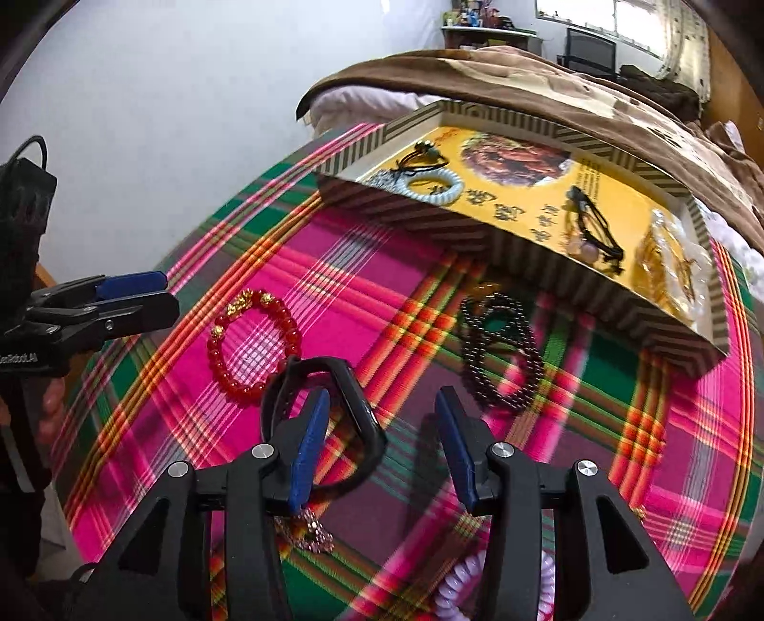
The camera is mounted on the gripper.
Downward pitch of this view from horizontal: 54 deg
